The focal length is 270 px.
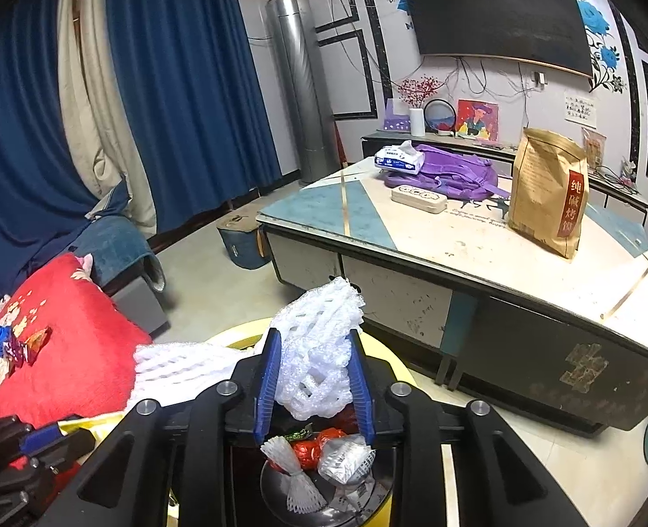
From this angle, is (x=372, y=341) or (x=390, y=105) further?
(x=390, y=105)

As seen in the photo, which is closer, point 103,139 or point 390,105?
point 103,139

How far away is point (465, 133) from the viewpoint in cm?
148.2

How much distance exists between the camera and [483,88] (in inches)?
50.23

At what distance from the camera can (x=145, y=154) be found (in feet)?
4.761

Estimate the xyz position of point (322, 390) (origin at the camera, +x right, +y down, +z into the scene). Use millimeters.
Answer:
(0, 55, 108)

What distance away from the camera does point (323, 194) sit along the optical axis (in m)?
0.867

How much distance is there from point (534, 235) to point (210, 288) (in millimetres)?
1343

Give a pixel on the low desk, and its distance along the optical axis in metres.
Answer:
(467,245), 0.509 metres

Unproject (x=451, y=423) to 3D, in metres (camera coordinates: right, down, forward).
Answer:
(0.039, 0.048, 0.065)

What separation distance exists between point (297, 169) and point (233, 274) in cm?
150.0

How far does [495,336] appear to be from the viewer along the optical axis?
17.88 inches

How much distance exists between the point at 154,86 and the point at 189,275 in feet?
4.477

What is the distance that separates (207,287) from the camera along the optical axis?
1.293 meters

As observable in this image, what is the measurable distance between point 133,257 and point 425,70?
2.105 meters

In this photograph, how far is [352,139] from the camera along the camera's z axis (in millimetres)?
2263

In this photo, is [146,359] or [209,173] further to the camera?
[209,173]

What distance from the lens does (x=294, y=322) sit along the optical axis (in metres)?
0.131
